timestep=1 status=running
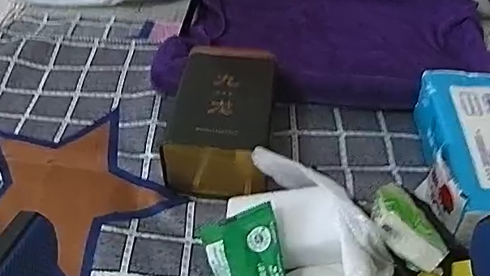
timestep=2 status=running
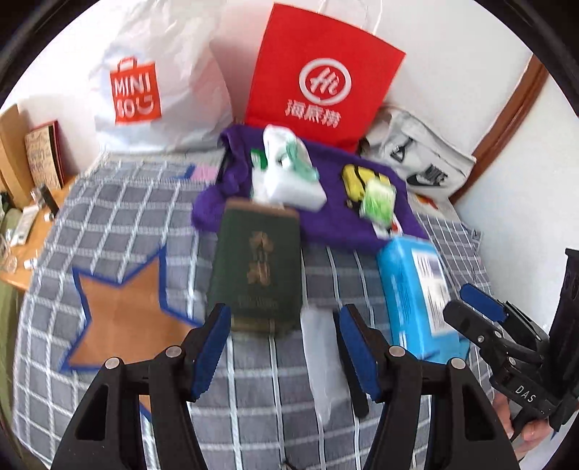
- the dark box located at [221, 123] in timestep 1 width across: 8 centimetres
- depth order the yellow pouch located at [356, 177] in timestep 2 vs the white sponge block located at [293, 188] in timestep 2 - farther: the yellow pouch
